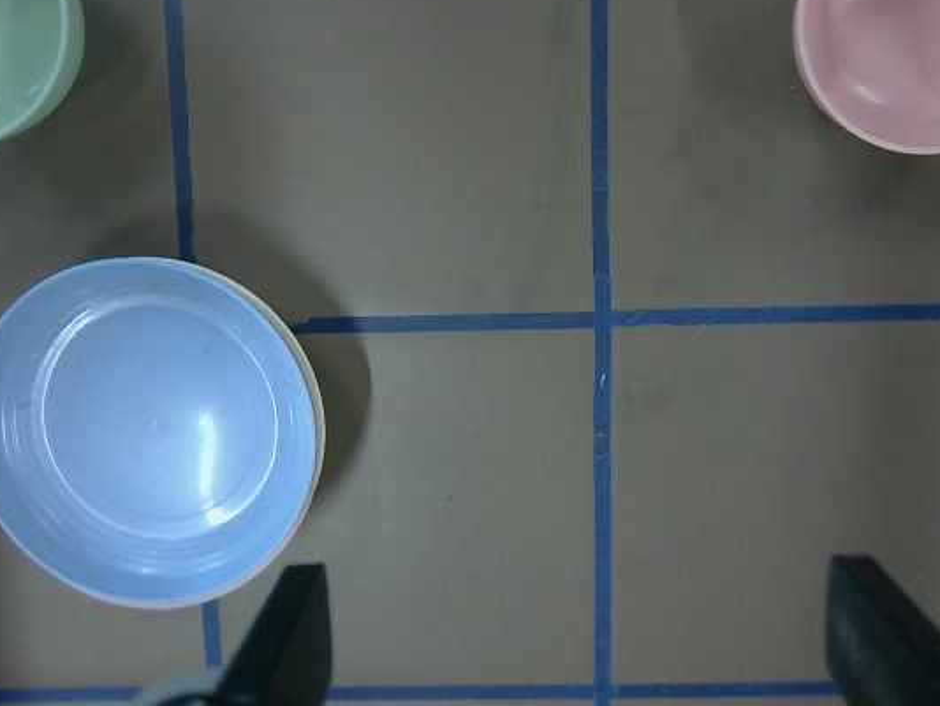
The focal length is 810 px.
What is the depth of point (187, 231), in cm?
48.6
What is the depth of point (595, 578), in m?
0.50
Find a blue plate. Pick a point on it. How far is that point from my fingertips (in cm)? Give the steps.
Where the fingertips would meet: at (574, 584), depth: about 16.0 cm
Blue plate: at (146, 419), depth: about 49.3 cm
Forward = object depth - fingertip depth = 49.3 - 16.0 = 33.3 cm
Right of the fingertips: about -23.7 cm
Down from the fingertips: about 2.6 cm
Distance = sqrt(forward^2 + right^2 + down^2) = sqrt(33.3^2 + (-23.7)^2 + 2.6^2) = 41.0 cm
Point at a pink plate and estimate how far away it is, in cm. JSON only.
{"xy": [933, 9], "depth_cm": 45.3}
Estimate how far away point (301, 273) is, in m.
0.49
